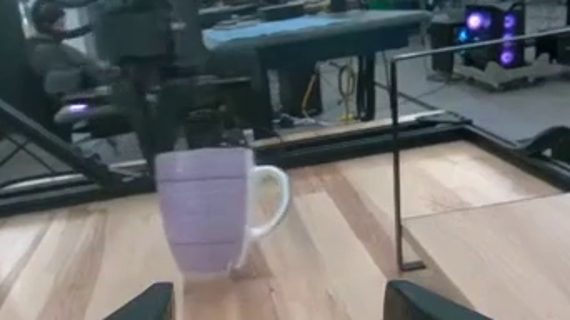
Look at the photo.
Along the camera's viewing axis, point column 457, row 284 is 0.36 metres out.
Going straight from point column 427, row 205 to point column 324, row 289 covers 0.19 metres.
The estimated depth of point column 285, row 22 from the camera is 1.37 metres.
